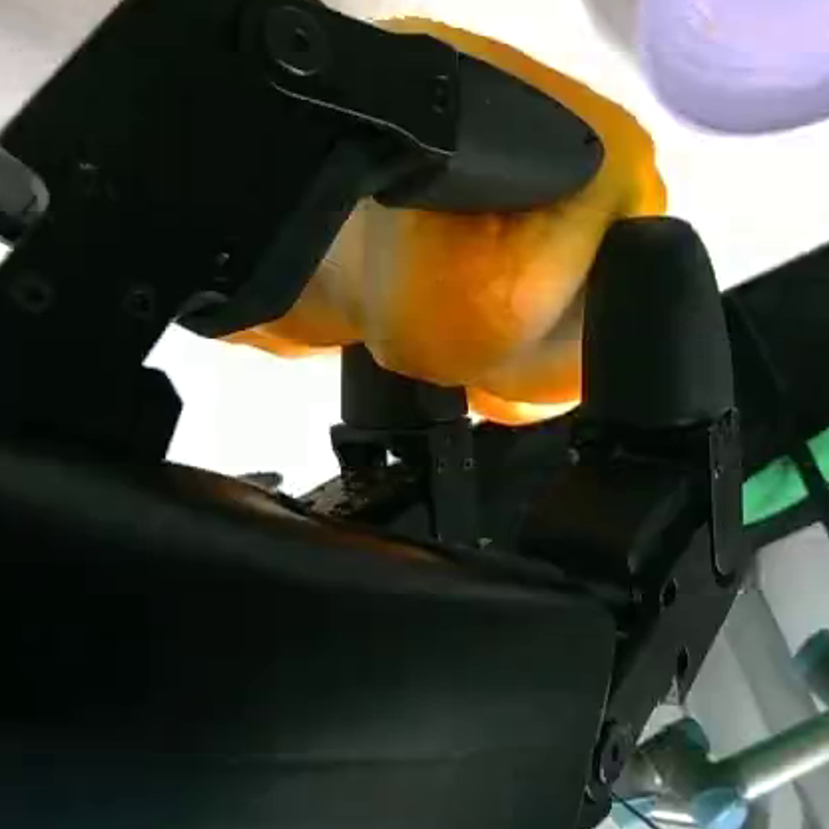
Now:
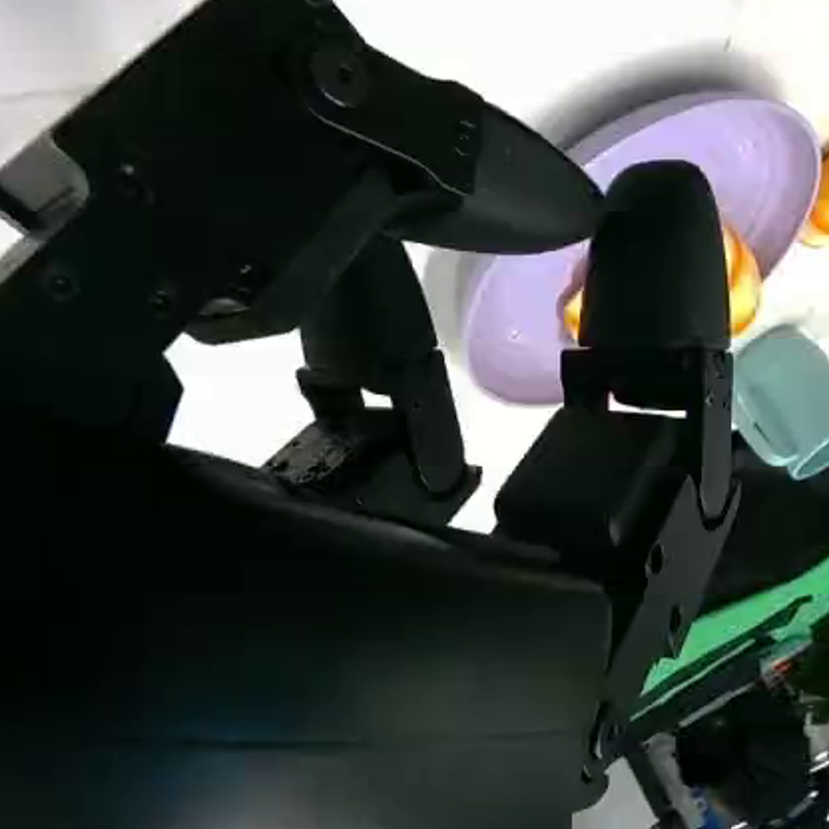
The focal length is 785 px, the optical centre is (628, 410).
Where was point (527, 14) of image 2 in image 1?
out of view
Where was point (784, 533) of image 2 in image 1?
out of view
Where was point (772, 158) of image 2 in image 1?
out of view
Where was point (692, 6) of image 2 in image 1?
out of view
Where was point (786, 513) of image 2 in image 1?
out of view
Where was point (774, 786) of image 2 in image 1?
out of view
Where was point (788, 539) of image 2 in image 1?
out of view
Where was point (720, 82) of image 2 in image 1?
out of view
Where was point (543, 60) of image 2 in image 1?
out of view
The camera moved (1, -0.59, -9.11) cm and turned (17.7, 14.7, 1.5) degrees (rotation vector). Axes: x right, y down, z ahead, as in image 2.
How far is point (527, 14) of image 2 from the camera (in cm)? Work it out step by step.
In image 1: out of view, so can't triangulate
Depth ≈ 24.7 cm
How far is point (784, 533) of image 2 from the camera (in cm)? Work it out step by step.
In image 1: out of view, so can't triangulate
Depth ≈ 109.7 cm
